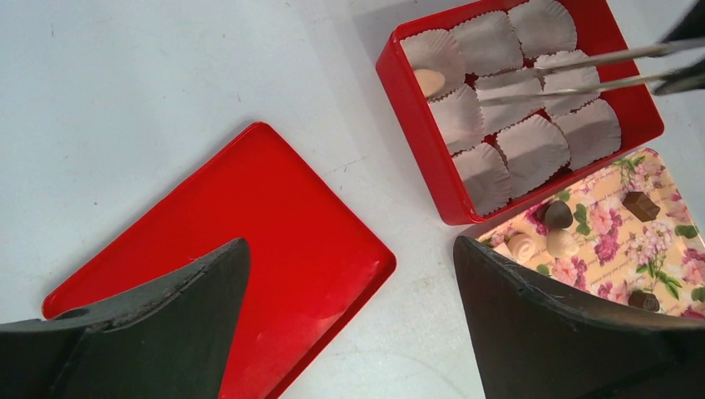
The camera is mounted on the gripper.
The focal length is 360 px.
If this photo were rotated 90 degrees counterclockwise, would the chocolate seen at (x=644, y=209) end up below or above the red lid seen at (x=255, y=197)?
Above.
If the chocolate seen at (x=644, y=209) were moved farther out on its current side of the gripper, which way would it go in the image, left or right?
Right.
